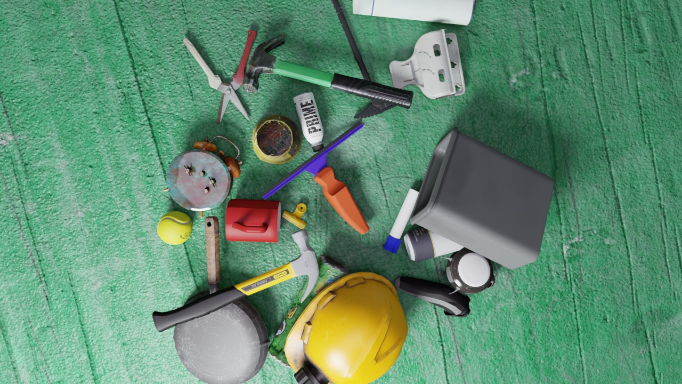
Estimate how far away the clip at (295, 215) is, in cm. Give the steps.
Edge pixels: (299, 202), (299, 228)
True span across the view ~ 5.2 cm
Span in pixels = 228 - 202 = 26 px
Focal length ~ 490 px
Distance = focal length * true span / span in pixels = 490 * 5.2 / 26 = 98.0 cm
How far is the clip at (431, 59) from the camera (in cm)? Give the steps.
Edge pixels: (389, 64), (461, 64)
True span across the view ~ 14.1 cm
Span in pixels = 461 - 389 = 72 px
Distance = focal length * true span / span in pixels = 490 * 14.1 / 72 = 96.0 cm
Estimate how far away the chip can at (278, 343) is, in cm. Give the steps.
Edge pixels: (336, 259), (275, 358)
True span across the view ~ 23.2 cm
Span in pixels = sqrt((336 - 275)**2 + (358 - 259)**2) = 116 px
Distance = focal length * true span / span in pixels = 490 * 23.2 / 116 = 98.0 cm
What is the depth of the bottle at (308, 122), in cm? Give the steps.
Edge pixels: (301, 93), (318, 151)
True span across the view ~ 11.8 cm
Span in pixels = sqrt((318 - 301)**2 + (151 - 93)**2) = 60 px
Distance = focal length * true span / span in pixels = 490 * 11.8 / 60 = 96.4 cm
